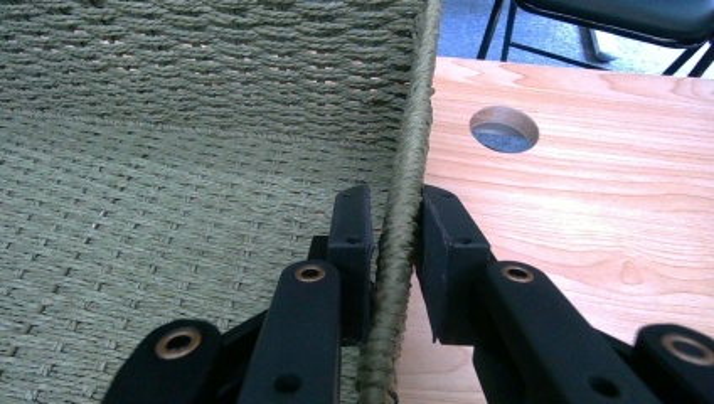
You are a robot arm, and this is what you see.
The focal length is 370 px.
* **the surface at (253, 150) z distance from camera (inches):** 9.9
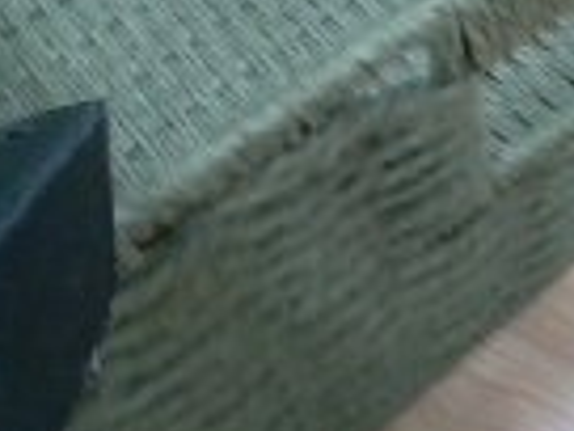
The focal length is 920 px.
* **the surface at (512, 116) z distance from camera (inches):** 10.1
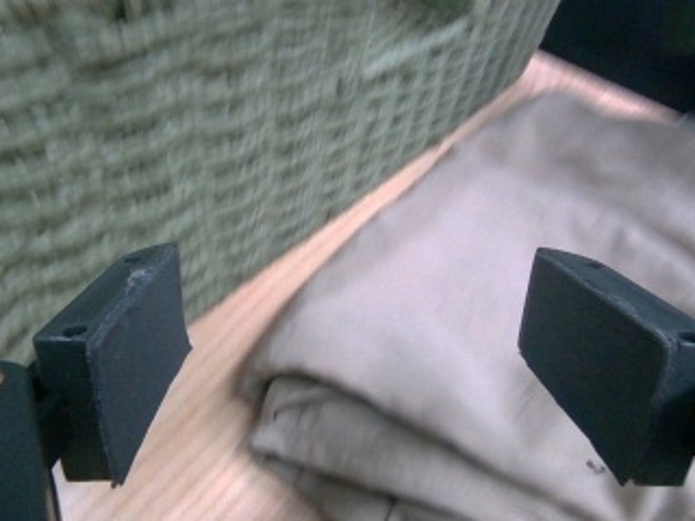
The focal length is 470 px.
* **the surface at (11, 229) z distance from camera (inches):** 3.7
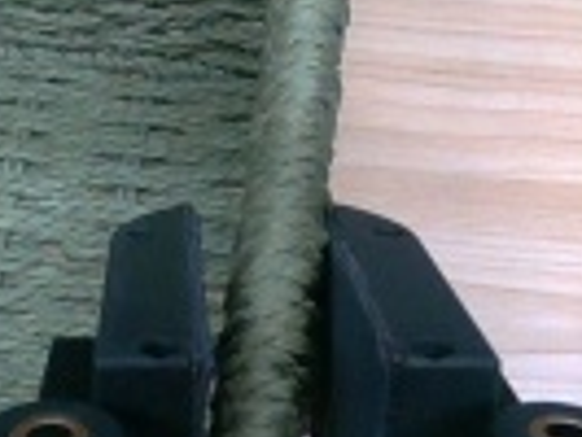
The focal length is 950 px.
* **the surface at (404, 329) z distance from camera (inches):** 3.2
